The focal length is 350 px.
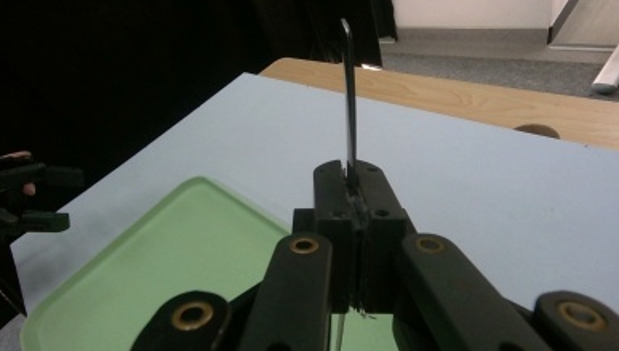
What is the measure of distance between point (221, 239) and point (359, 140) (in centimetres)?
20.9

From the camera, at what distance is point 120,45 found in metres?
1.07

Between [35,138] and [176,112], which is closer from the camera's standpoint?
[35,138]

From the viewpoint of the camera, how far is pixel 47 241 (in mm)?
534

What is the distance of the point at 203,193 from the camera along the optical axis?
0.48 meters

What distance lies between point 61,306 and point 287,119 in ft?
1.24

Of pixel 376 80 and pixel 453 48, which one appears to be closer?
pixel 376 80

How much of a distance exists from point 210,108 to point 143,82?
0.64 metres

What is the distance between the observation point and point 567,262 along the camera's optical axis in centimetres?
26.4

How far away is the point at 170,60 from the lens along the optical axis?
1199 millimetres

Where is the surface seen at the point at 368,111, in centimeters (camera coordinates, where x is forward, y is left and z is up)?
(48.4, -8.3, 9.0)

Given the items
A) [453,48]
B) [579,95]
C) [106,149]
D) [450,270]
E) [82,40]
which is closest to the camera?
[450,270]

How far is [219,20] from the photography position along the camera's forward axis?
129.3 cm

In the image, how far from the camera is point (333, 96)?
0.54 meters

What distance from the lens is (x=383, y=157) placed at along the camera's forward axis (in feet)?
1.35

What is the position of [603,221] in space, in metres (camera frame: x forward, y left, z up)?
(0.274, -0.237, -0.037)

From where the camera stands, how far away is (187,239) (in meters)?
0.43

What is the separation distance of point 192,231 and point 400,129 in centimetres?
28.9

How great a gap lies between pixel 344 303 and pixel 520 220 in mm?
279

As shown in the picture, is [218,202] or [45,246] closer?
[218,202]

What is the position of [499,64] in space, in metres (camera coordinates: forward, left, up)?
(1.493, -0.835, 0.484)

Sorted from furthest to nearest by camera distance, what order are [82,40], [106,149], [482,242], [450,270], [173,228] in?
[106,149], [82,40], [173,228], [482,242], [450,270]

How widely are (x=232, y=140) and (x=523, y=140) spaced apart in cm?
40.0
